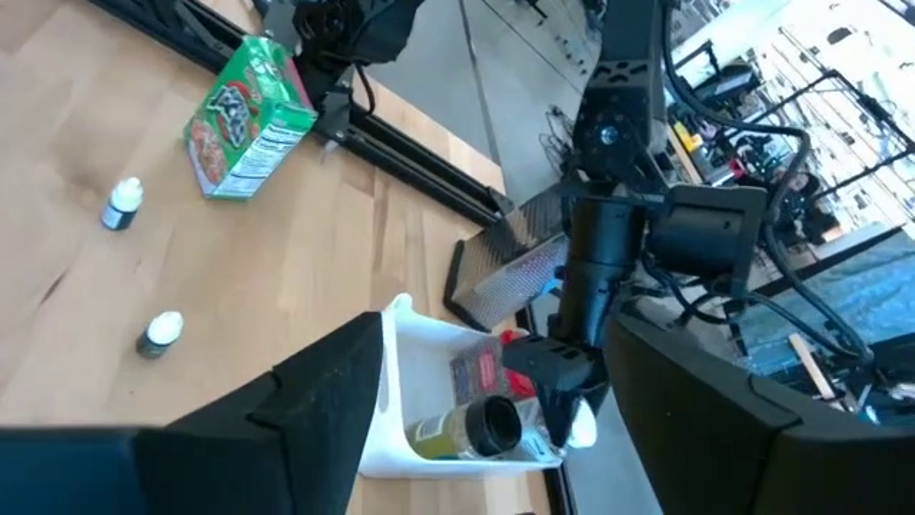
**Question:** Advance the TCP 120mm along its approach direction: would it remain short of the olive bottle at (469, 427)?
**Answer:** yes

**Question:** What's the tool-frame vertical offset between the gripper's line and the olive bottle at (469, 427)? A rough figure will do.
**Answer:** down 196mm

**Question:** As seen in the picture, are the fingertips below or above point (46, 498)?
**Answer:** above

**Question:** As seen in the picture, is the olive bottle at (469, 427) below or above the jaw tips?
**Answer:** below

